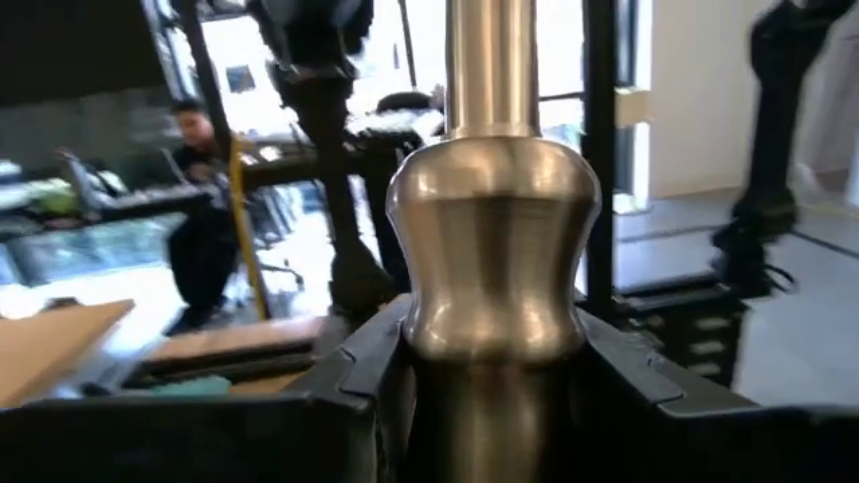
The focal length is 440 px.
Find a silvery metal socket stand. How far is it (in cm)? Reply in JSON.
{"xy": [493, 195], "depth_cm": 7.1}
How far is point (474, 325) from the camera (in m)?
0.074
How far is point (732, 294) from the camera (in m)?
0.701
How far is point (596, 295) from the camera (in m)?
0.663
